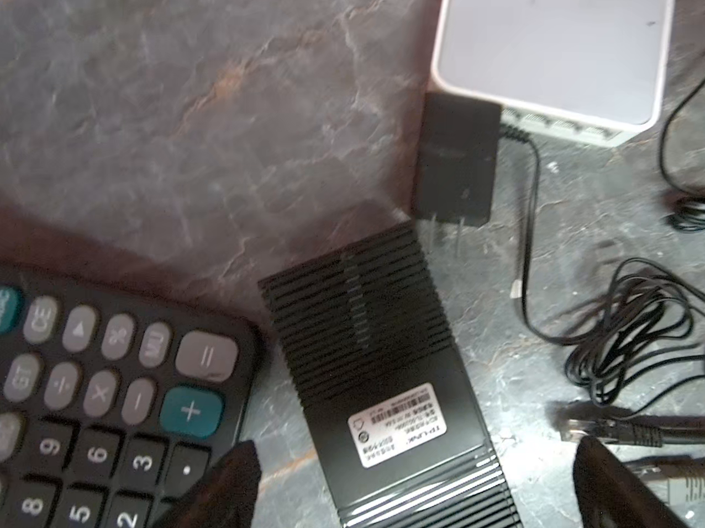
> Depth estimate for the black ribbed box @ (394, 406), please.
151mm
> How far would I have to move to get from the black power adapter @ (457, 159) to the white switch @ (550, 33) in a straight line?
70mm
> From the black ribbed box @ (394, 406), how far is the calculator @ (61, 406)?
130mm
> Estimate how far from the lens the black power adapter @ (457, 159) is.
150mm
> How far into the scene is pixel (294, 441), counting from the camera?
182mm
> Distance of the calculator @ (61, 406) from camera < 220mm? Return a boolean.
true
> Let me know the depth of the white switch @ (550, 33).
149mm
> Is the gap between the camera and pixel (20, 127) smaller than 330mm? Return a boolean.
true
